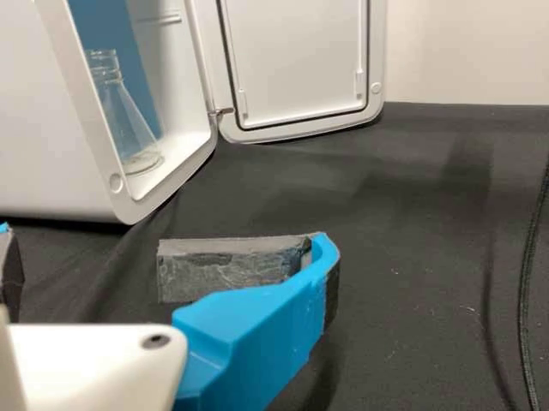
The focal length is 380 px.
In this image, which is closer: pixel [241, 71] or the flask near [125, 120]? Tell me briefly.
=> Should be the flask near [125, 120].
Who's closer to the camera, pixel [105, 36] or pixel [85, 248]? Tell me briefly.
=> pixel [85, 248]
Could you check which is nearer to the camera, pixel [198, 195] or pixel [48, 32]? Answer in a sentence.
=> That would be pixel [48, 32].
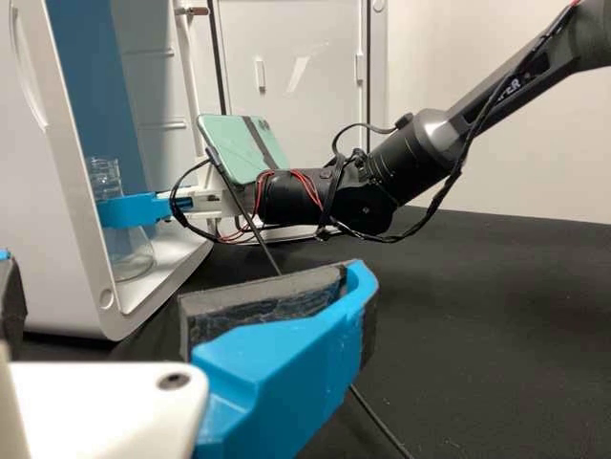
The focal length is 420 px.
In this image, which is closer: pixel [122, 141] or pixel [559, 168]? Tell me briefly.
=> Should be pixel [122, 141].
